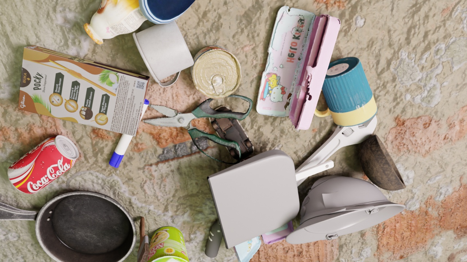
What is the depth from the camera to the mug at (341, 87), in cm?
63.2
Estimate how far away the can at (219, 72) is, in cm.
58.3
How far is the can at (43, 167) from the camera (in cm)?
58.2
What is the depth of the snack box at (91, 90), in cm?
55.1
